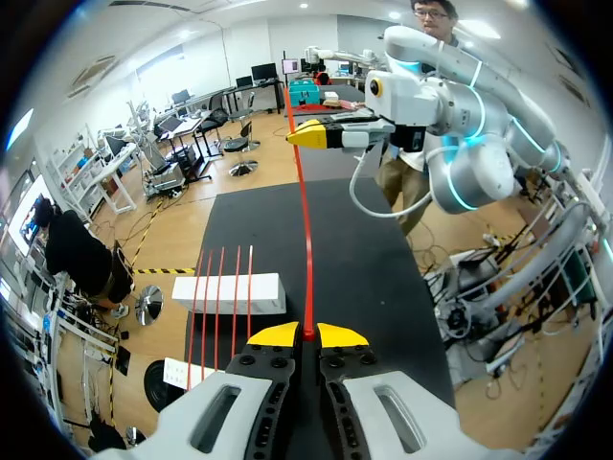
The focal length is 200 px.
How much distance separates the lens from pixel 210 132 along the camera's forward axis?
11.215 feet

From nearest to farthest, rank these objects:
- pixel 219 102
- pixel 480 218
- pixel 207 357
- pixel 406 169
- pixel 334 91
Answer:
1. pixel 207 357
2. pixel 406 169
3. pixel 480 218
4. pixel 334 91
5. pixel 219 102

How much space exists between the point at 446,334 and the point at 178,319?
6.114 feet

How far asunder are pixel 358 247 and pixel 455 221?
1.70 metres

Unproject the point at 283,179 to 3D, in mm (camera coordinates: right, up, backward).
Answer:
(-318, 650, -2210)

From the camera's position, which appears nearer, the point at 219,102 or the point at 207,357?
the point at 207,357

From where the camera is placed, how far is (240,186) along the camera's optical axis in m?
2.18

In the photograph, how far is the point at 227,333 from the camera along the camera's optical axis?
0.45 metres

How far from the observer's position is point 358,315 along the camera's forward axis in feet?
1.56

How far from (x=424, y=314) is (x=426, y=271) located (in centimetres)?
90.4

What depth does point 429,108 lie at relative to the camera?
185 millimetres

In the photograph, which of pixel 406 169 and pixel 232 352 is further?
pixel 406 169

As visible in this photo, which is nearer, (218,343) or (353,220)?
(218,343)

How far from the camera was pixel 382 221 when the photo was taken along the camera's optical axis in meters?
0.67

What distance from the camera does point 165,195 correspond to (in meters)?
2.19

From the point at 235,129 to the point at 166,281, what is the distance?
317.4 cm

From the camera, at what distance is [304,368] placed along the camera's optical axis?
0.40m

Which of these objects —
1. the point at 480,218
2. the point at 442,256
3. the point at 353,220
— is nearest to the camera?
the point at 353,220

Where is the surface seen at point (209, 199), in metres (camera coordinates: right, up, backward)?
(-1.152, 0.425, -2.063)

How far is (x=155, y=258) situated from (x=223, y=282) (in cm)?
176.0

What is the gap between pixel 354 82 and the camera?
347.7 cm

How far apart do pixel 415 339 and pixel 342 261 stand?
0.30 m

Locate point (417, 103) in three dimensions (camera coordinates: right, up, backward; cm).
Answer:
(12.6, 15.9, -17.8)
